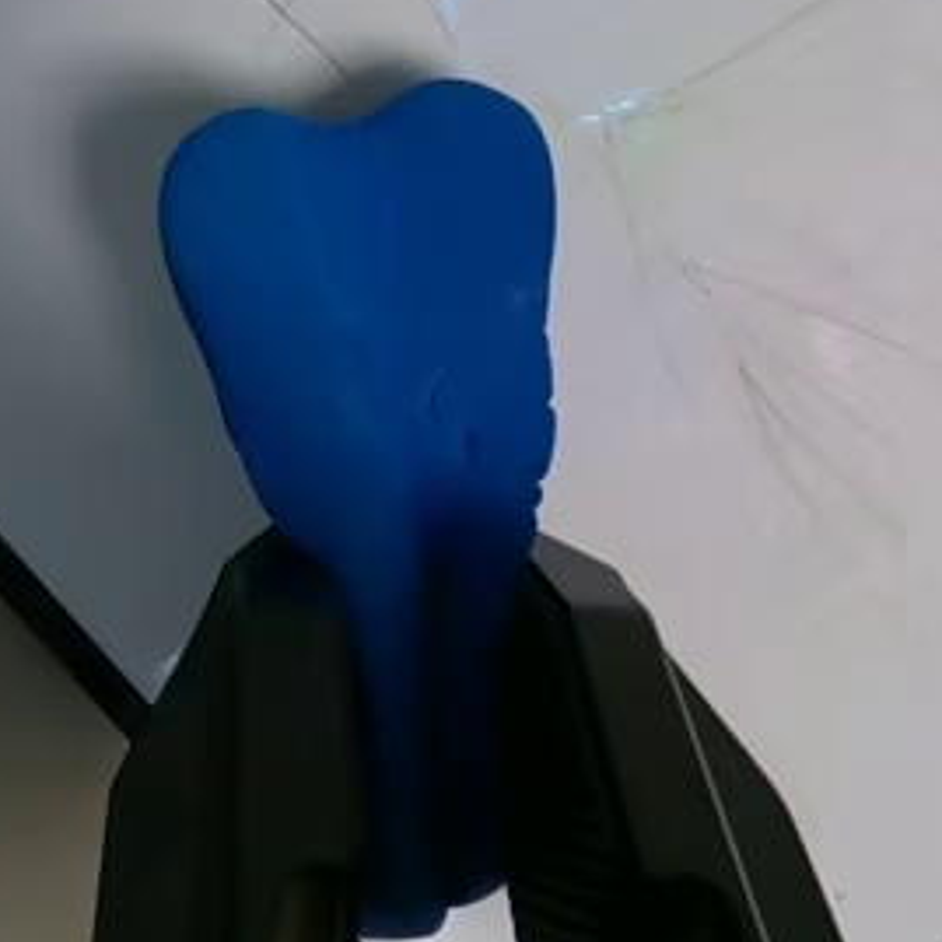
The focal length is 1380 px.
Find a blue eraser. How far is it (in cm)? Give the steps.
Position in the image: (358, 267)
Endpoints: (345, 123), (461, 902)
Size in pixels = sqrt((461 - 345)^2 + (902 - 123)^2) = 788 px
Real size ≈ 6.8 cm
Depth = focal length * real size / size in pixels = 1380 * 6.8 / 788 = 11.9 cm
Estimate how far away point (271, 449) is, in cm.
11.5
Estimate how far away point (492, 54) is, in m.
0.138
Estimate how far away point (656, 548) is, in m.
0.159
